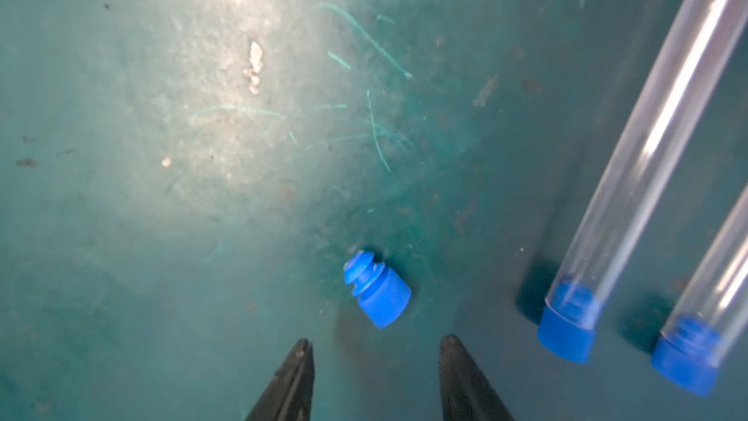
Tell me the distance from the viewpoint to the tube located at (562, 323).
about 10.3 centimeters
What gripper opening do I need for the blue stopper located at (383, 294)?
about 1.6 centimeters
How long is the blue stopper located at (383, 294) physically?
about 2.5 centimeters
